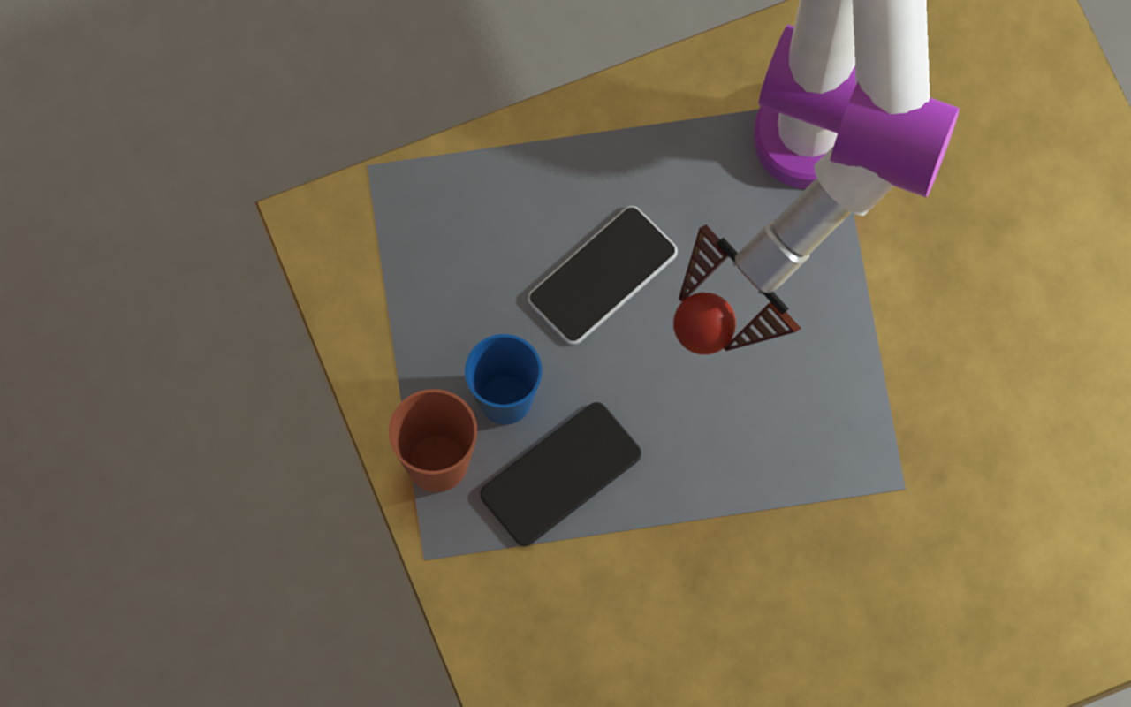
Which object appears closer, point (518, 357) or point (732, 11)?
point (518, 357)

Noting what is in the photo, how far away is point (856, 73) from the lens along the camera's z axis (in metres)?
3.198

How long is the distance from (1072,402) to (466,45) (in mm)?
1198

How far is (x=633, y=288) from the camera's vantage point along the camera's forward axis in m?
3.648

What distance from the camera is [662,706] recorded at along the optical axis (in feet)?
11.566

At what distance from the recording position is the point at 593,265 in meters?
3.656

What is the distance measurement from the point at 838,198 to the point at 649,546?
0.505 m

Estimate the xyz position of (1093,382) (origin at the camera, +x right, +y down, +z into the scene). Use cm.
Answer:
(51.9, 2.8, 362.5)

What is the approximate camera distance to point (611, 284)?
3650 millimetres

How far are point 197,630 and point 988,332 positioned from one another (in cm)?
113.9

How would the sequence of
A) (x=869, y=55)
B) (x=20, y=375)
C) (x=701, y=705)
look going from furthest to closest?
(x=20, y=375) > (x=701, y=705) > (x=869, y=55)

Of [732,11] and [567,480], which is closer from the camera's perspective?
[567,480]

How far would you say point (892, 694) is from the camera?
3.528m

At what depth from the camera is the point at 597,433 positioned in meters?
3.601

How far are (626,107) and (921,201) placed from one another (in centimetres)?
31.1

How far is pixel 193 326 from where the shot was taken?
4438mm

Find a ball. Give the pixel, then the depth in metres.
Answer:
(704, 323), 3.302 metres

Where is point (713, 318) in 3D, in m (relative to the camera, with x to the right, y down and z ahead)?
(0.132, -0.031, 3.303)
